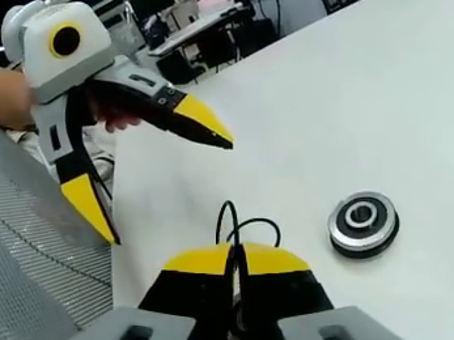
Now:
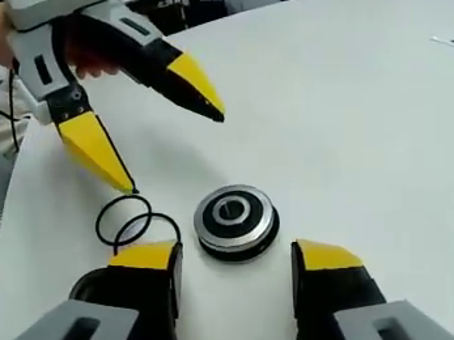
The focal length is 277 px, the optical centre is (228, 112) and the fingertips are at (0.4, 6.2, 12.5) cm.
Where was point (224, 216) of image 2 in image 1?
[355, 219]
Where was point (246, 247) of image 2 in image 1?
[373, 246]
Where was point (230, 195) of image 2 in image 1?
[360, 201]
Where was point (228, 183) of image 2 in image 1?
[344, 193]
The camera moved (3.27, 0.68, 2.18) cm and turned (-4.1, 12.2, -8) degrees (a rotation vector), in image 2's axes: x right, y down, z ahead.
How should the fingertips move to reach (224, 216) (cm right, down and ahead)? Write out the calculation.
Match in image 1: (355, 219)
Lens distortion: too large to triangulate
Depth ≈ 13.2 cm
Right of the camera ≈ -0.2 cm
Down from the camera ≈ 5.2 cm
Offset = (right, down, depth) - fingertips = (-0.2, 5.2, 13.2) - (0.4, 6.2, 12.5) = (-0.6, -1.0, 0.7) cm
Between the fingers? maybe
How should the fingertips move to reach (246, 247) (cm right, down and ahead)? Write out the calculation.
Match in image 1: (373, 246)
Lens distortion: too large to triangulate
Depth ≈ 11.8 cm
Right of the camera ≈ 0.8 cm
Down from the camera ≈ 6.3 cm
Offset = (right, down, depth) - fingertips = (0.8, 6.3, 11.8) - (0.4, 6.2, 12.5) = (0.4, 0.1, -0.7) cm
Between the fingers? yes
